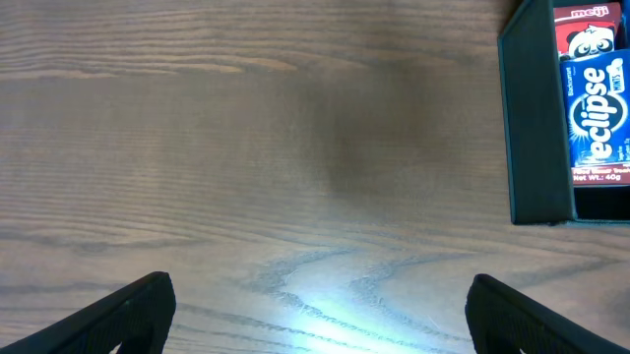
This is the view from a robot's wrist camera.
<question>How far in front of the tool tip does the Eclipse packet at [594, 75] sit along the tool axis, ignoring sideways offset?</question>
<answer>About 155 millimeters</answer>
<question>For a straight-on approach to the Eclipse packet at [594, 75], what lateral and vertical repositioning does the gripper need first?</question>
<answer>Right: 189 millimeters, up: 40 millimeters</answer>
